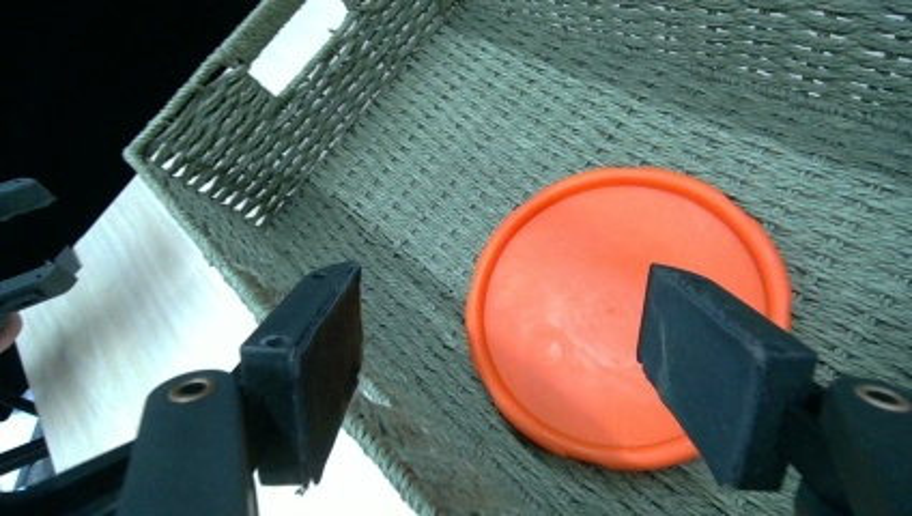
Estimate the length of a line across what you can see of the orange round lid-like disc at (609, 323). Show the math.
Real size ≈ 15.1 cm
Edges: (530, 437), (706, 185)
Size in pixels = √((706 − 530)² + (437 − 185)²) = 307 px
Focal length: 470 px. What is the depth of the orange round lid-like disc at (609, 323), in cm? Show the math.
Depth = focal length × real size / size in pixels = 470 × 15.1 / 307 = 23.1 cm
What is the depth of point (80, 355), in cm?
42.2
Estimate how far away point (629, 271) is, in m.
0.238
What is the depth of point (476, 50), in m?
0.360
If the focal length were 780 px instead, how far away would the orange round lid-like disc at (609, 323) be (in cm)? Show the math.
Depth = focal length × real size / size in pixels = 780 × 15.1 / 307 = 38.4 cm
